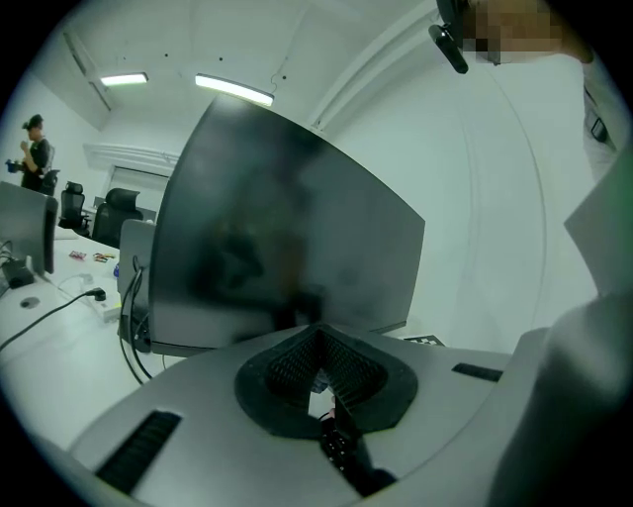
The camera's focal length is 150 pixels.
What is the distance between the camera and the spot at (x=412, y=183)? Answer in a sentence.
The spot at (x=412, y=183) appears at a camera distance of 0.783 m.
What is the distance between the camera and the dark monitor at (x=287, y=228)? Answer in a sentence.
The dark monitor at (x=287, y=228) appears at a camera distance of 0.199 m.
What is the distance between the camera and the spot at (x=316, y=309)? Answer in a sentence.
The spot at (x=316, y=309) appears at a camera distance of 0.238 m.
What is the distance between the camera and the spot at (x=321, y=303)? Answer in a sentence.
The spot at (x=321, y=303) appears at a camera distance of 0.242 m.
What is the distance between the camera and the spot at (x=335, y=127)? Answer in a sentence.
The spot at (x=335, y=127) appears at a camera distance of 2.155 m.
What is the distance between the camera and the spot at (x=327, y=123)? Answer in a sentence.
The spot at (x=327, y=123) appears at a camera distance of 1.752 m.
